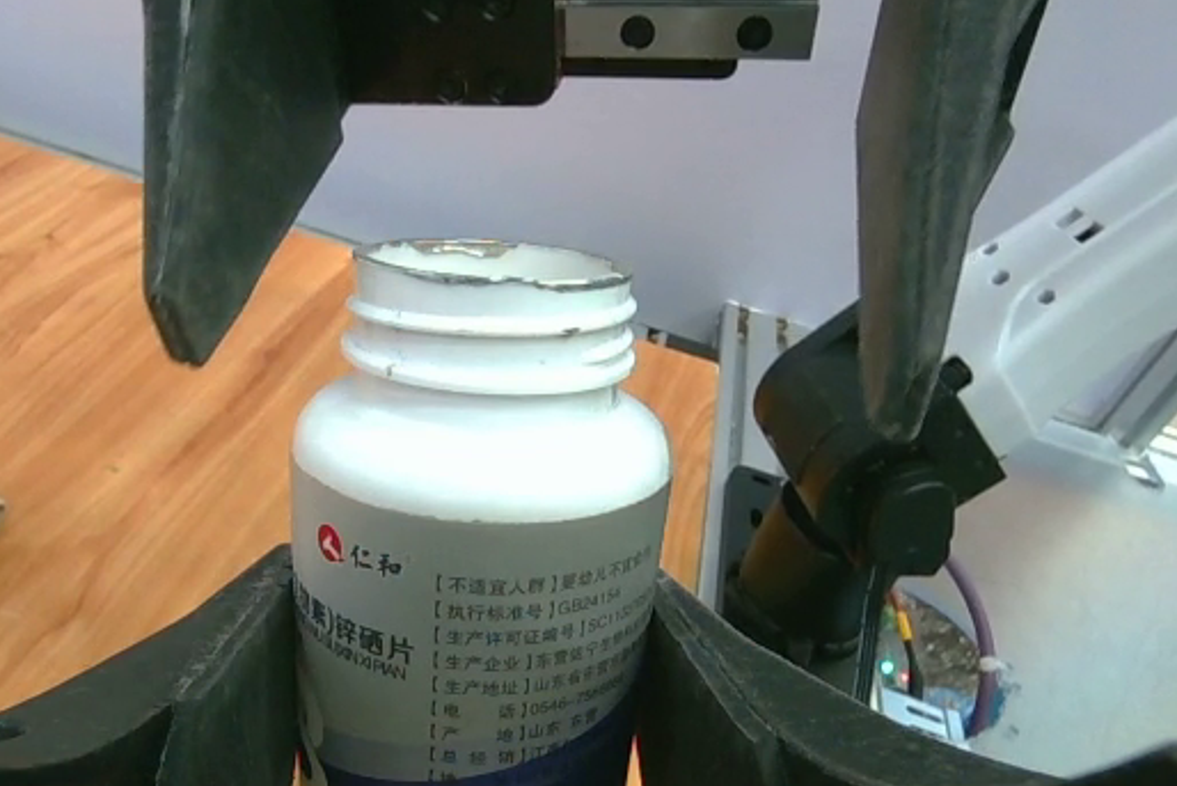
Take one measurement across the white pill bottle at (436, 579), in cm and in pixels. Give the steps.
Real size ~ 4.5 cm
Opposite edges: (296, 579), (653, 579)
Apparent size = 653 - 296 = 357 px
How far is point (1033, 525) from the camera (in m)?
0.534
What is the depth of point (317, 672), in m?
0.116
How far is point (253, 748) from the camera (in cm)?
10.6
